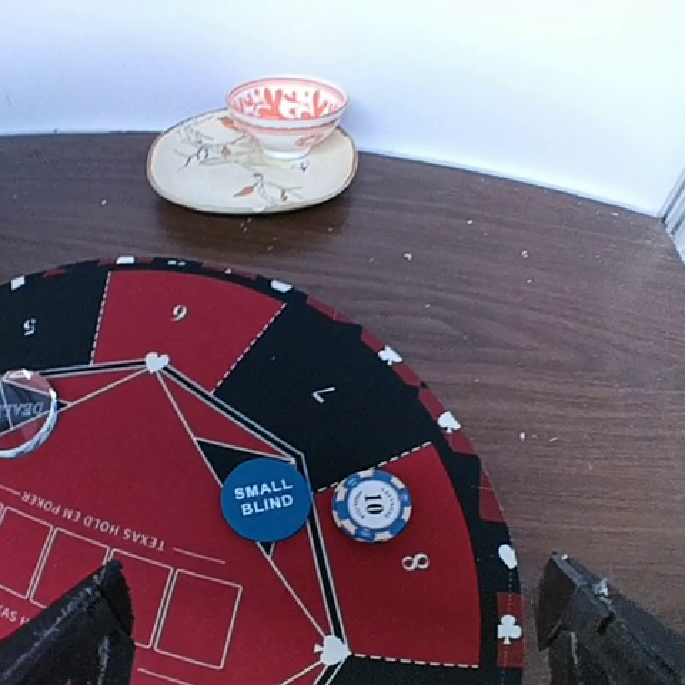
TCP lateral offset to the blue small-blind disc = left: 3.8 cm
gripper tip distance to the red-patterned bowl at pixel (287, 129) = 37.9 cm
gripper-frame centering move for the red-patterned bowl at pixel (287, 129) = left: 4.0 cm, then up: 9.6 cm
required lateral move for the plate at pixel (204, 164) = left
